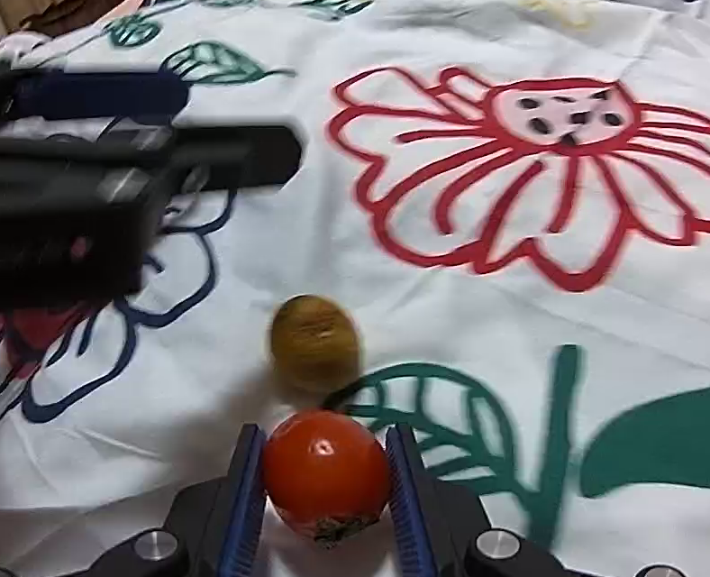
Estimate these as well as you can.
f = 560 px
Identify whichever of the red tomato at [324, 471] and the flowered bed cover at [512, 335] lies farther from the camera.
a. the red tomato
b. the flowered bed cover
b
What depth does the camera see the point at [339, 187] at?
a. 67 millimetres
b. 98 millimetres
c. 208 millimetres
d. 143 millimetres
c
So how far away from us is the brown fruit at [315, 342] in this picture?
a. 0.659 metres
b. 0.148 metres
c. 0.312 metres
b
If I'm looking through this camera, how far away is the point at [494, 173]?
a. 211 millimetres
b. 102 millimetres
a
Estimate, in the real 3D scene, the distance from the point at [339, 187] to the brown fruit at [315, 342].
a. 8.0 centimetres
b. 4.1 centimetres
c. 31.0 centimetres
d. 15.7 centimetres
a
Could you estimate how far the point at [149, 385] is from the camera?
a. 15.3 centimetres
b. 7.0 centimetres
a
